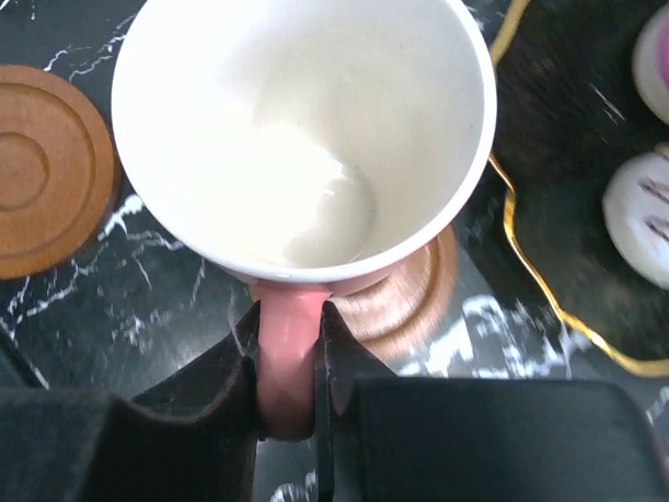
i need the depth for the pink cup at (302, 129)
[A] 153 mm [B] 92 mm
A
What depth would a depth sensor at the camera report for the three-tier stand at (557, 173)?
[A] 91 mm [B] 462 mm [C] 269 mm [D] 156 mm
C
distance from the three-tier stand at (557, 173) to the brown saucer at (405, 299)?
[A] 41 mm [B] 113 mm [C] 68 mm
B
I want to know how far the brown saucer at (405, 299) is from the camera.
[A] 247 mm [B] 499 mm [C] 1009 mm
A
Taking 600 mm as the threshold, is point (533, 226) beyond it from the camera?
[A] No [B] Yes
A
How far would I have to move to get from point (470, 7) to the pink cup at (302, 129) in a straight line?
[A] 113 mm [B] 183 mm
B
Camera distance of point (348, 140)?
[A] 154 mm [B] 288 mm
A
